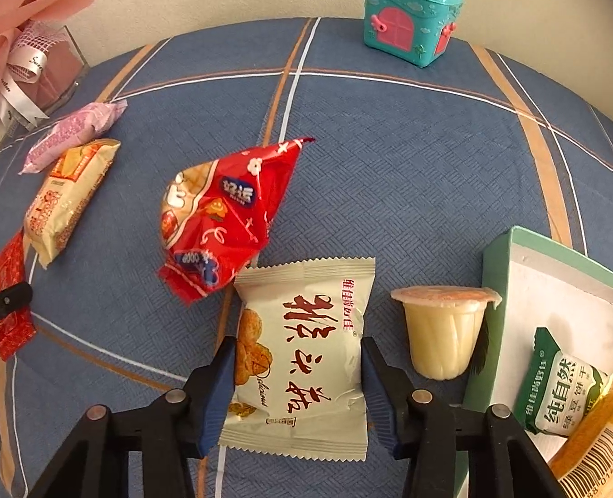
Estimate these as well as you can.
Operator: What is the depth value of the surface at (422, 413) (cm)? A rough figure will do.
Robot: 6 cm
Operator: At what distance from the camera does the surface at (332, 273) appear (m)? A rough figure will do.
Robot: 0.11 m
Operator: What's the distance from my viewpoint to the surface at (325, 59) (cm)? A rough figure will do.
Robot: 20 cm
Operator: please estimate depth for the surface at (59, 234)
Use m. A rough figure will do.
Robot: 0.13 m
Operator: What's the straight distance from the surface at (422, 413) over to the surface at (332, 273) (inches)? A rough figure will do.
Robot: 3 in
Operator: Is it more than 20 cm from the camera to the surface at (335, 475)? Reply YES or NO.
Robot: NO
